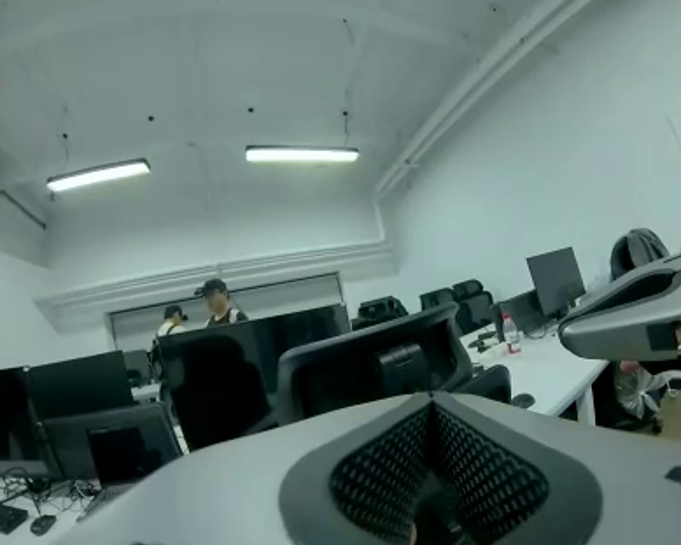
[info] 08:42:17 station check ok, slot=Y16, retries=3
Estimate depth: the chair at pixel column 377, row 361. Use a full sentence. The chair at pixel column 377, row 361 lies at roughly 0.3m from the camera.
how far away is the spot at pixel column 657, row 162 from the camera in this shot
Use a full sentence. The camera depth at the spot at pixel column 657, row 162 is 0.8m.
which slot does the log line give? the log line gives slot Y16.
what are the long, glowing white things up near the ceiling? they're ceiling lights.
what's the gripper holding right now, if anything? nothing that i can see
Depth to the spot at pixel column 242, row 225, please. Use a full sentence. Seen from the camera, the spot at pixel column 242, row 225 lies at a depth of 3.8m.
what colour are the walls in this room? the walls are white.
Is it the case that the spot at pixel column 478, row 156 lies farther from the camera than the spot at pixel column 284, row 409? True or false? true
